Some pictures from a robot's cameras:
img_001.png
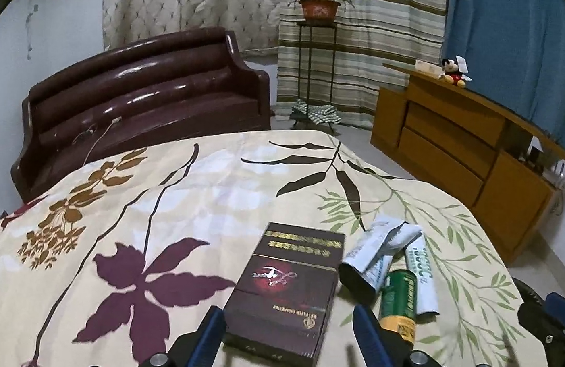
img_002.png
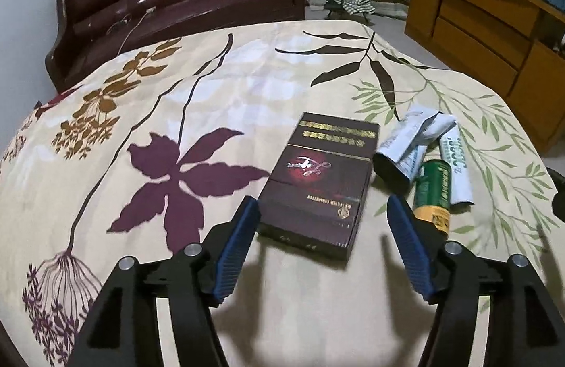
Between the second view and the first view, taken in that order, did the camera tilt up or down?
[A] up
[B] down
A

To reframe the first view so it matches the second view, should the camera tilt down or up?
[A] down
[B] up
A

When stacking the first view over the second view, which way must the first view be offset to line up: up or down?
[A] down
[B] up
B

